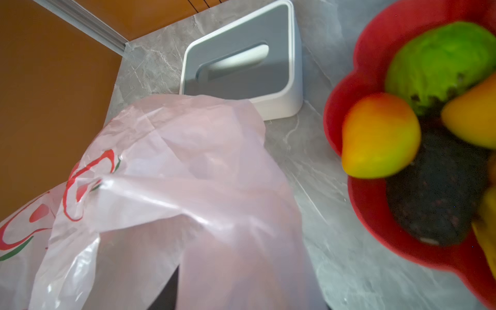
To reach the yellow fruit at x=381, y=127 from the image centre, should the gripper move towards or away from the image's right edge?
Towards.

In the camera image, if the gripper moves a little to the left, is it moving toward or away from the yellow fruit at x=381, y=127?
Away from.

